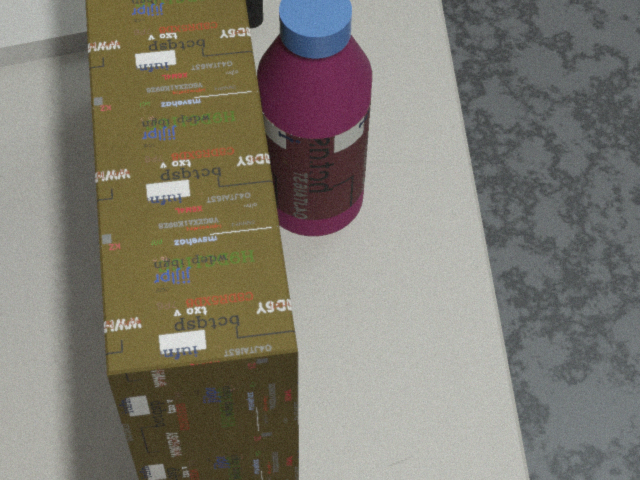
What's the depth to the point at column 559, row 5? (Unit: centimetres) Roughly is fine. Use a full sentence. The point at column 559, row 5 sits 176 centimetres from the camera.
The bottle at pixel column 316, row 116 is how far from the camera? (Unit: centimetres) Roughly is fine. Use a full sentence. The bottle at pixel column 316, row 116 sits 52 centimetres from the camera.
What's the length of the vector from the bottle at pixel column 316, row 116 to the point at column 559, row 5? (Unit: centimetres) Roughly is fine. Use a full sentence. As the crow flies, the bottle at pixel column 316, row 116 to the point at column 559, row 5 is 131 centimetres.
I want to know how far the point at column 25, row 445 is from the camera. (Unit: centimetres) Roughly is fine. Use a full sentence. The estimated depth of the point at column 25, row 445 from the camera is 54 centimetres.
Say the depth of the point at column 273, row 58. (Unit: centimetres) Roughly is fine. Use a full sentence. From the lens, the point at column 273, row 58 is about 52 centimetres away.
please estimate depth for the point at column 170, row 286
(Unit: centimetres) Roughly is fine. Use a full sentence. The distance between the lens and the point at column 170, row 286 is 37 centimetres.
